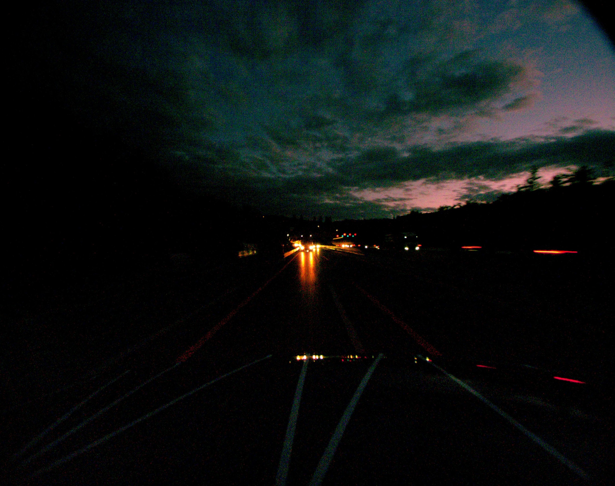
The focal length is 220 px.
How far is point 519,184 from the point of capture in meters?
47.5

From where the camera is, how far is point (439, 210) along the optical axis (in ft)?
237

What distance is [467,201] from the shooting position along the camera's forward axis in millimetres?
63176

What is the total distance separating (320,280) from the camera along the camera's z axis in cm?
983

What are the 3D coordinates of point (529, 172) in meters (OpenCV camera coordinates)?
(45.39, -15.01, 44.31)

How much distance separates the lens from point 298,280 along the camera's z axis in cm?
1004

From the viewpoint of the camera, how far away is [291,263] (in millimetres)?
18862

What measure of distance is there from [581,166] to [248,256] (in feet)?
189

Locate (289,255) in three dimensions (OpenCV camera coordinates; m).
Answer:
(-2.66, 1.44, 29.38)

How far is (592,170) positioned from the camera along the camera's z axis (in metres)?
34.2

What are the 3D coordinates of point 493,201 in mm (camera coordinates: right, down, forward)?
(48982, -11611, 57213)

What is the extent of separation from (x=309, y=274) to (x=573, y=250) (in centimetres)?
2221

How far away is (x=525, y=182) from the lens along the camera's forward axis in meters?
46.2

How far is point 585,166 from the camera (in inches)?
1449

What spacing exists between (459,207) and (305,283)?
78055 mm
